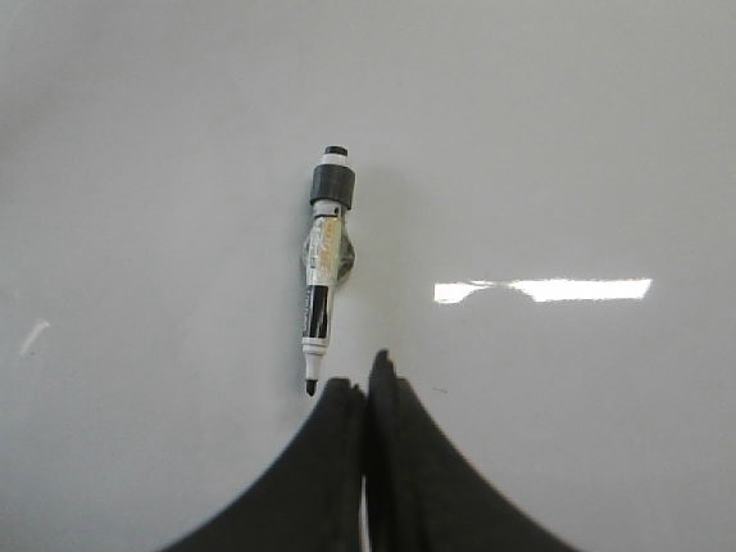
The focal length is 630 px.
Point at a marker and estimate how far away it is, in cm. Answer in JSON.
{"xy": [323, 270], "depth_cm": 34.4}
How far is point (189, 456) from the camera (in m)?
0.358
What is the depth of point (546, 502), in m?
0.346
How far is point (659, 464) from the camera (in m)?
0.346
